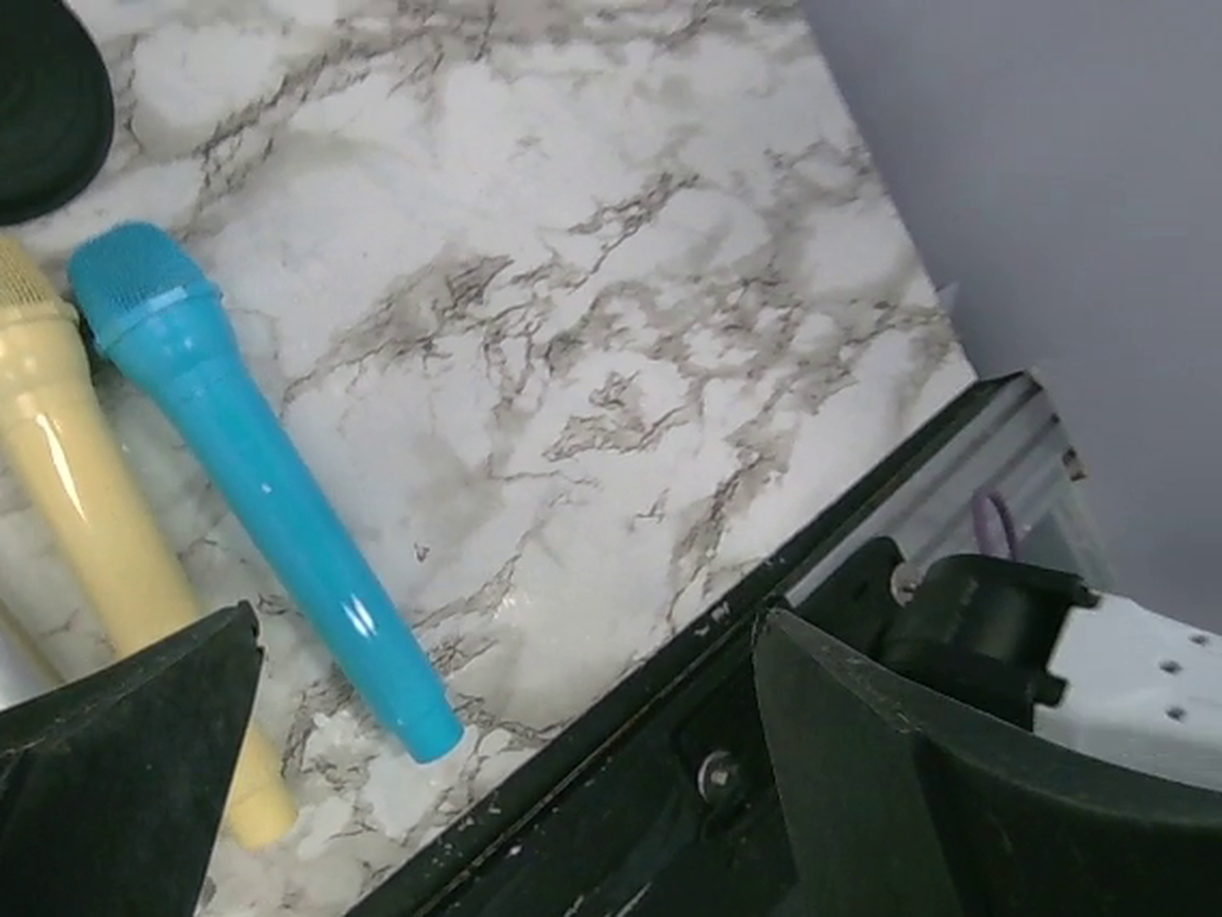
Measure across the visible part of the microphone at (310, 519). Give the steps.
True size ≈ 21.2 cm
Edge pixels: (96, 240), (443, 693)
Size in pixels = sqrt((443 - 96)^2 + (693 - 240)^2) = 571 px
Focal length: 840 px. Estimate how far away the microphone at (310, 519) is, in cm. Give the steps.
Depth = focal length * true size / size in pixels = 840 * 21.2 / 571 = 31.2 cm
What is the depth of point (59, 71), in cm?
31.6
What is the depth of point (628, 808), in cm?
40.9
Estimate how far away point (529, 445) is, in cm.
41.0
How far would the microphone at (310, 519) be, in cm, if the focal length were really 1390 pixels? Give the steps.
Depth = focal length * true size / size in pixels = 1390 * 21.2 / 571 = 51.6 cm
